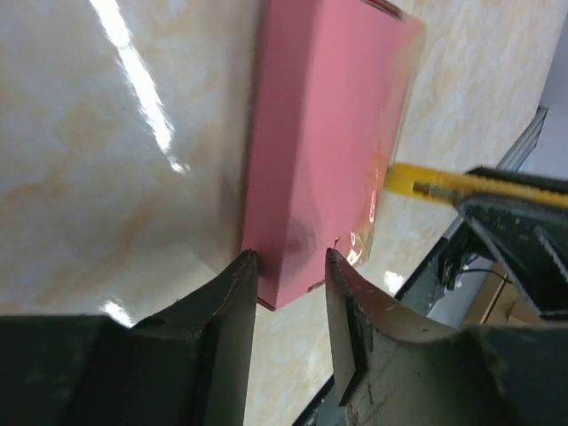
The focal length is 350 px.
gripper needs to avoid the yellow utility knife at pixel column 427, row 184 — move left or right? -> left
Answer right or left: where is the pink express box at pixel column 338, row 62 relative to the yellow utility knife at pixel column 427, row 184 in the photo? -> left
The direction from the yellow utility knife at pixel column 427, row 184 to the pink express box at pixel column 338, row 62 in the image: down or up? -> up
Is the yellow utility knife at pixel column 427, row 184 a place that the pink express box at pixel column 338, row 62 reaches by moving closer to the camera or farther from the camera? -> farther
